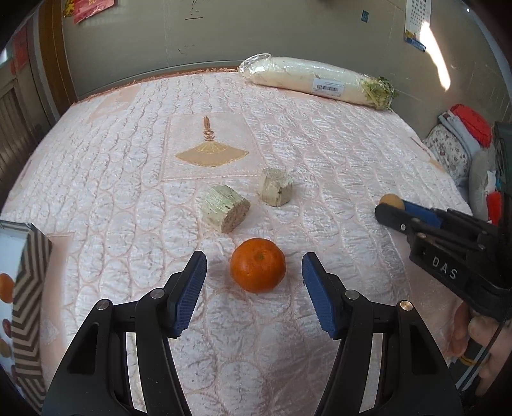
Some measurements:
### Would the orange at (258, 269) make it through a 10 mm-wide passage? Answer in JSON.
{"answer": false}

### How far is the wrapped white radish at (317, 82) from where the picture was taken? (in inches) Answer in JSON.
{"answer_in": 11.2}

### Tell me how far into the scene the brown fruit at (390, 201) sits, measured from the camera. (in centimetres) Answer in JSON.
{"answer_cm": 15.3}

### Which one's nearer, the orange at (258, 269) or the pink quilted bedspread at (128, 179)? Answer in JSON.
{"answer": "orange"}

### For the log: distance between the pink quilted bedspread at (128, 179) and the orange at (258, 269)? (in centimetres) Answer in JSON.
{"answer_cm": 15.8}

